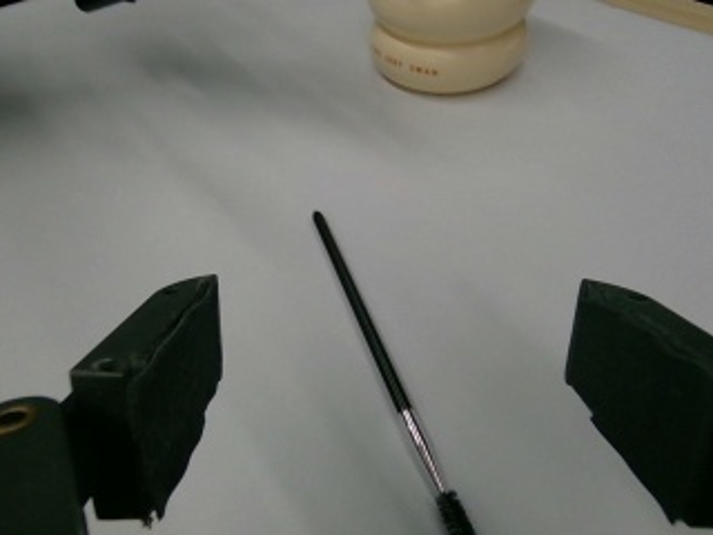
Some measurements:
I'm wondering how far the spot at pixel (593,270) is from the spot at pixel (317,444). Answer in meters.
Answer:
0.140m.
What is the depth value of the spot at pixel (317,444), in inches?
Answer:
6.9in.
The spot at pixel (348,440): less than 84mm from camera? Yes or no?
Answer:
No.
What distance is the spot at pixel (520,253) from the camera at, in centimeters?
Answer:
22.4cm.
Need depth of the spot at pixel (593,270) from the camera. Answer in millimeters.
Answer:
214mm.
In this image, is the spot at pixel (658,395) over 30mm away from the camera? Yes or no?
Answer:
Yes.
